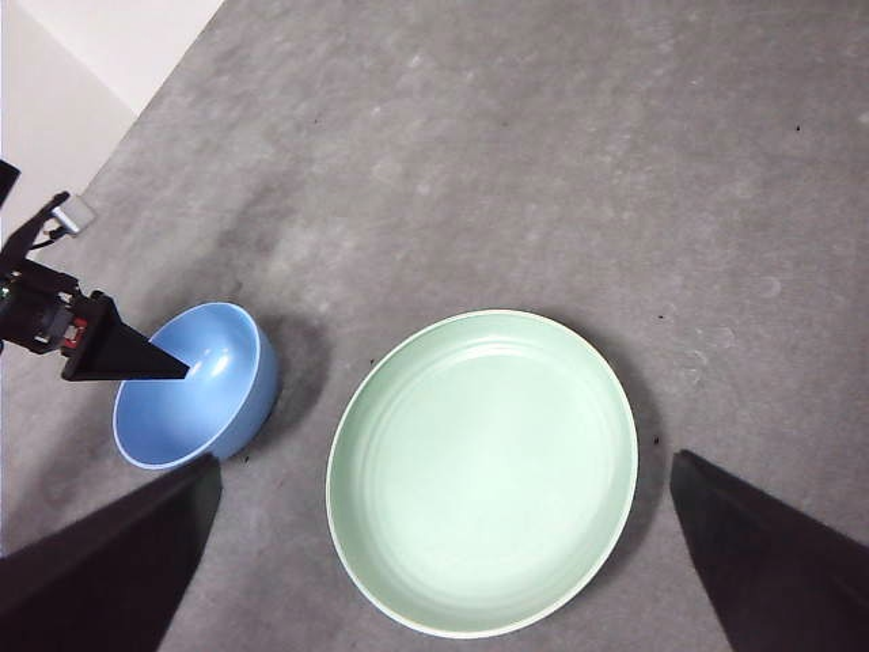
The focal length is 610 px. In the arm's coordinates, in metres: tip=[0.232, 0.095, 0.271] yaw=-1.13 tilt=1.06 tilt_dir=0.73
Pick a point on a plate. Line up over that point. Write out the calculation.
Plate: pixel (482, 469)
Spot straight below the gripper: (661, 649)
Error right in the image ≈ -0.087 m
Error up in the image ≈ 0.102 m
Image right, in the arm's axes = (cos(yaw), sin(yaw)) = (cos(-1.13), sin(-1.13)) = (0.427, -0.904)
Image up, in the arm's axes = (-sin(yaw), cos(yaw)) = (0.904, 0.427)
Move = error right × image right + error up × image up = -0.087 × (0.427, -0.904) + 0.102 × (0.904, 0.427) = (0.055, 0.122) m
Goal = tip + move = (0.232, 0.095) + (0.055, 0.122) = (0.287, 0.217) m
Distance to move = √(0.055² + 0.122²) = 0.134 m
Lined up before moving (within 0.02 m)? 0.134 ≥ 0.02, so no
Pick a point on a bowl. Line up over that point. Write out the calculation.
Bowl: pixel (197, 385)
Spot straight below the gripper: (661, 649)
Error right in the image ≈ -0.326 m
Error up in the image ≈ 0.204 m
Image right, in the arm's axes = (cos(yaw), sin(yaw)) = (cos(-1.13), sin(-1.13)) = (0.427, -0.904)
Image up, in the arm's axes = (-sin(yaw), cos(yaw)) = (0.904, 0.427)
Move = error right × image right + error up × image up = -0.326 × (0.427, -0.904) + 0.204 × (0.904, 0.427) = (0.045, 0.382) m
Goal = tip + move = (0.232, 0.095) + (0.045, 0.382) = (0.277, 0.477) m
Distance to move = √(0.045² + 0.382²) = 0.385 m
Lined up before moving (within 0.02 m)? 0.385 ≥ 0.02, so no
